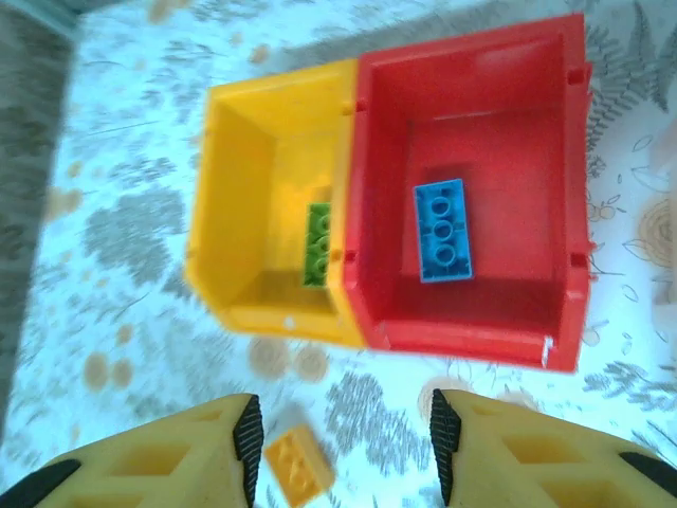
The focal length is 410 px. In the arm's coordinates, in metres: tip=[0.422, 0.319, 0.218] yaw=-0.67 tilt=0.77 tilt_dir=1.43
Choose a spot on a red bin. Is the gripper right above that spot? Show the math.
Red bin: pixel (508, 138)
Spot straight below the gripper: (478, 363)
Error right in the picture ≈ 0.033 m
Error up in the picture ≈ 0.148 m
Picture right, in the arm's axes = (cos(yaw), sin(yaw)) = (cos(-0.67), sin(-0.67)) = (0.784, -0.621)
Picture up, in the arm's axes = (-sin(yaw), cos(yaw)) = (0.621, 0.784)
Move = error right × picture right + error up × picture up = 0.033 × (0.784, -0.621) + 0.148 × (0.621, 0.784) = (0.118, 0.096) m
New position = tip + move = (0.422, 0.319) + (0.118, 0.096) = (0.540, 0.415) m
Distance to move = √(0.118² + 0.096²) = 0.152 m
Lined up (within 0.02 m)? 0.152 ≥ 0.02, so no
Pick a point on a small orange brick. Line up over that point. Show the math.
Small orange brick: pixel (296, 468)
Spot straight below the gripper: (478, 363)
Error right in the picture ≈ -0.127 m
Error up in the picture ≈ -0.072 m
Picture right, in the arm's axes = (cos(yaw), sin(yaw)) = (cos(-0.67), sin(-0.67)) = (0.784, -0.621)
Picture up, in the arm's axes = (-sin(yaw), cos(yaw)) = (0.621, 0.784)
Move = error right × picture right + error up × picture up = -0.127 × (0.784, -0.621) + (-0.072) × (0.621, 0.784) = (-0.144, 0.022) m
New position = tip + move = (0.422, 0.319) + (-0.144, 0.022) = (0.278, 0.341) m
Distance to move = √((-0.144)² + 0.022²) = 0.146 m
Lined up before the move (within 0.02 m)? 0.146 ≥ 0.02, so no
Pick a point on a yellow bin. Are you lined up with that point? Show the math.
Yellow bin: pixel (264, 159)
Spot straight below the gripper: (478, 363)
Error right in the picture ≈ -0.154 m
Error up in the picture ≈ 0.165 m
Picture right, in the arm's axes = (cos(yaw), sin(yaw)) = (cos(-0.67), sin(-0.67)) = (0.784, -0.621)
Picture up, in the arm's axes = (-sin(yaw), cos(yaw)) = (0.621, 0.784)
Move = error right × picture right + error up × picture up = -0.154 × (0.784, -0.621) + 0.165 × (0.621, 0.784) = (-0.018, 0.225) m
New position = tip + move = (0.422, 0.319) + (-0.018, 0.225) = (0.404, 0.544) m
Distance to move = √((-0.018)² + 0.225²) = 0.226 m
Lined up (within 0.02 m)? 0.226 ≥ 0.02, so no
